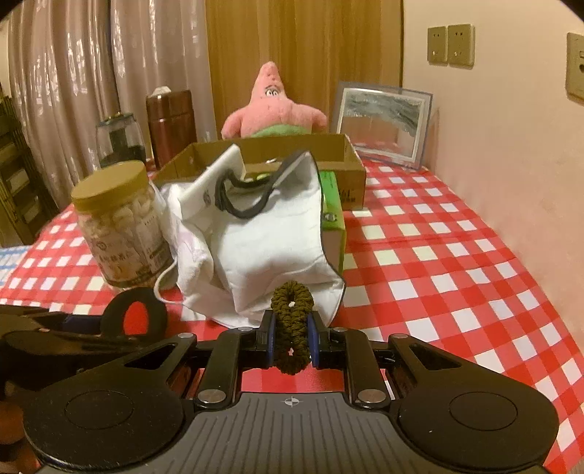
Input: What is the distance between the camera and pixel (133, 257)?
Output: ~10.0 inches
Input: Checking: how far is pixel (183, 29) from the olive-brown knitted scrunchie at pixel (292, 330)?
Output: ~65.5 inches
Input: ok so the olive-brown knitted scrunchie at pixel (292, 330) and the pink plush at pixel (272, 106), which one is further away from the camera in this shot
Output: the pink plush
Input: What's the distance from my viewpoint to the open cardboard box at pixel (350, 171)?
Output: ~14.1 inches
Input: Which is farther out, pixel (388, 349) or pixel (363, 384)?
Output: pixel (388, 349)
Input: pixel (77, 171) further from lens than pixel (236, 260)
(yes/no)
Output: yes
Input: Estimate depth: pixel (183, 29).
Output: ~40.6 inches
